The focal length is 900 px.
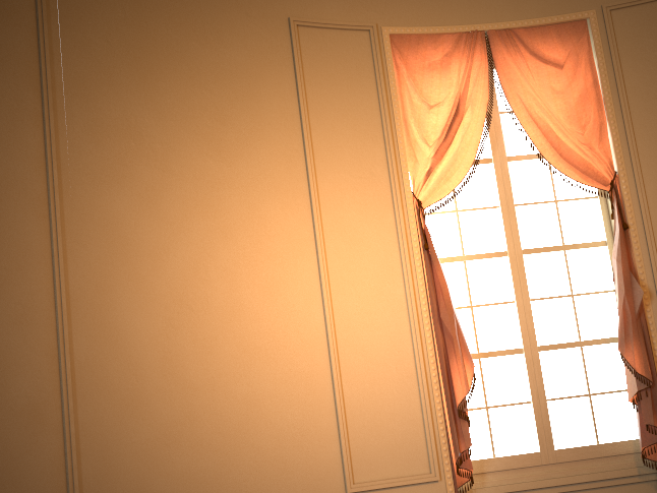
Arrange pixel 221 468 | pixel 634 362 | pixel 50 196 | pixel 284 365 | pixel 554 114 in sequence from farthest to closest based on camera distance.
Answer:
pixel 554 114 > pixel 634 362 > pixel 284 365 > pixel 221 468 > pixel 50 196

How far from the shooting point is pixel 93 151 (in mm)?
4507

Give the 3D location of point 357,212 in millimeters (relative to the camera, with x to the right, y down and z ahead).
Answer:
(172, -196, 5334)

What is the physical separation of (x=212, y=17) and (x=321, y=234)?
1.38 meters

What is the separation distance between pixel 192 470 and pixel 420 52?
2.96 metres

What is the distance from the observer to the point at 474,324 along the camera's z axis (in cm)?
555

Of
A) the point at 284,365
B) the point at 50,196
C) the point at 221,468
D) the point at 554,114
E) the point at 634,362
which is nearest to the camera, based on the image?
the point at 50,196

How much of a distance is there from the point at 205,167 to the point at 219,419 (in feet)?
4.48

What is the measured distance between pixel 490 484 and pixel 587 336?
1.11 meters

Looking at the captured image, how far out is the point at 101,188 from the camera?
448cm

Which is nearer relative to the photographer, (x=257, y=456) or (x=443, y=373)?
(x=257, y=456)

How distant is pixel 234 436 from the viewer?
461cm

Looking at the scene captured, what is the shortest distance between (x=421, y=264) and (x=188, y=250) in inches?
56.2

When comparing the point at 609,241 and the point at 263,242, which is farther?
the point at 609,241

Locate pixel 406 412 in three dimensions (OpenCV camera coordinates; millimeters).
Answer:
(444, 946, 5093)

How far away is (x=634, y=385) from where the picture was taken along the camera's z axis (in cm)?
525

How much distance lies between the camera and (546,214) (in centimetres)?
576

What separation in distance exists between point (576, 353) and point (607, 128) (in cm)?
143

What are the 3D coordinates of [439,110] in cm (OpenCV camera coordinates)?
(70, -85, 567)

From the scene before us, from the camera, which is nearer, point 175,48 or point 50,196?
point 50,196

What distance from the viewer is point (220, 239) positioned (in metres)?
4.88

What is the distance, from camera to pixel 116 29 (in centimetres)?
481

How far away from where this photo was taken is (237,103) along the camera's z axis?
5.18 meters
